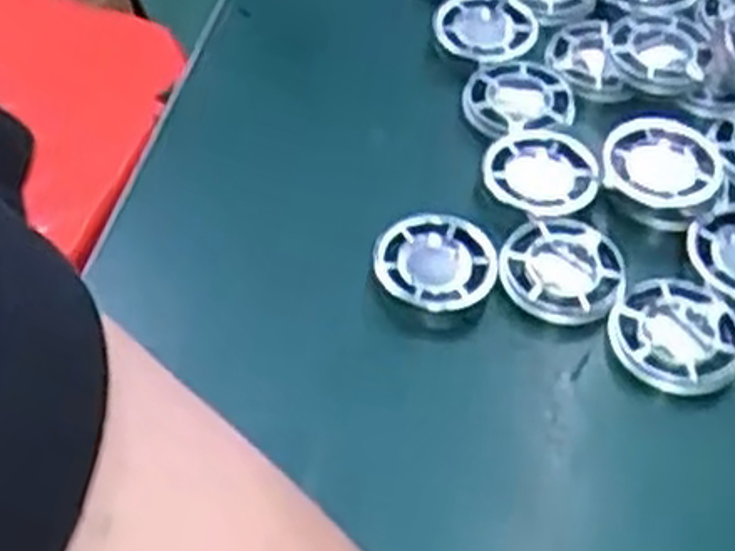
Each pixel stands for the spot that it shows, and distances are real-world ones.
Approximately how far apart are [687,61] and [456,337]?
149 millimetres

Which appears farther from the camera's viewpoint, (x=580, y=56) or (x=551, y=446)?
(x=580, y=56)

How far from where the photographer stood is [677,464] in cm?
36.6

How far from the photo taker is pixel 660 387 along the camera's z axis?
0.381 meters

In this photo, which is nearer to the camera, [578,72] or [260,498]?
[260,498]

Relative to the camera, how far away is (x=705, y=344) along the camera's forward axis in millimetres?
388

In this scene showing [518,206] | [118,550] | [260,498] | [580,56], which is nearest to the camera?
[118,550]

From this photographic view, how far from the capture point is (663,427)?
0.376 meters

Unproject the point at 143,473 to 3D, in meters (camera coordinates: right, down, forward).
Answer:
(-0.041, 0.036, 0.214)

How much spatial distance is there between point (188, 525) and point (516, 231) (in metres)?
0.217

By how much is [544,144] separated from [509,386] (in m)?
0.098

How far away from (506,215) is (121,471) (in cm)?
23.6

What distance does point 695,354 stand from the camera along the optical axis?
389 mm

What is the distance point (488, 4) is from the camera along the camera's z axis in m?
0.477

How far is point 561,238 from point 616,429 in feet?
0.230

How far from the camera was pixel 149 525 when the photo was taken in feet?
0.698

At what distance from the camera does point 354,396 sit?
1.346ft

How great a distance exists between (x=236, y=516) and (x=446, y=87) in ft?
0.863

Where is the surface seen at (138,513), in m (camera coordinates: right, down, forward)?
(-0.041, 0.043, 0.211)

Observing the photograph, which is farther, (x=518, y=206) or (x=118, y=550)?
(x=518, y=206)

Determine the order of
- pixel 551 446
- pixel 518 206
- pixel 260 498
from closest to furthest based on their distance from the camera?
1. pixel 260 498
2. pixel 551 446
3. pixel 518 206

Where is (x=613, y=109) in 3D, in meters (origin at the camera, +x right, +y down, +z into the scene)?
(0.089, -0.061, 0.449)

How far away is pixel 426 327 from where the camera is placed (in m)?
0.389
